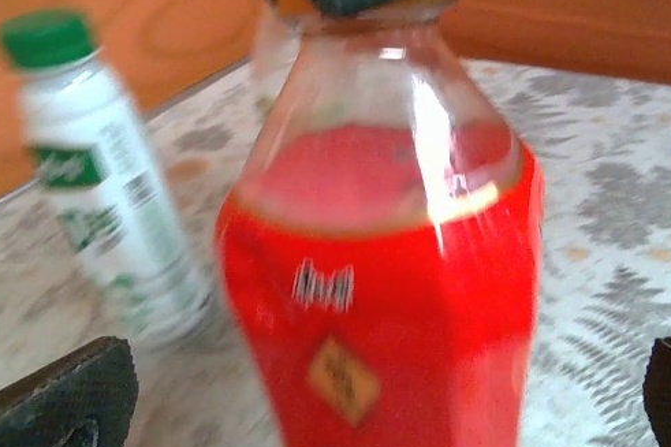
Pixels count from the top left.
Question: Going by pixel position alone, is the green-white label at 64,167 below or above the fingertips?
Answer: above

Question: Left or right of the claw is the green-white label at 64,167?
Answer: left

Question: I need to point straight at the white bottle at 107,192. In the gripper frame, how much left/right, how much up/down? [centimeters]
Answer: left: 14.2 centimeters; down: 5.3 centimeters

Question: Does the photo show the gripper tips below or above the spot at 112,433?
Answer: above

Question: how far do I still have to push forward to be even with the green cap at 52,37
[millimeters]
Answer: 168 millimeters

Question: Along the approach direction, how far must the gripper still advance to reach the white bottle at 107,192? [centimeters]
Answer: 16.6 centimeters

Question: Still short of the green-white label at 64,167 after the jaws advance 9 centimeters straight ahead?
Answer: yep

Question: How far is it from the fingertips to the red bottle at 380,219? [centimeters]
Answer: 3.2 centimeters

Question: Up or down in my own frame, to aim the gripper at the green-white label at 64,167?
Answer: down

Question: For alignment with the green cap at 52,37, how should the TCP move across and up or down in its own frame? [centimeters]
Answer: left: 15.0 centimeters; up: 2.4 centimeters

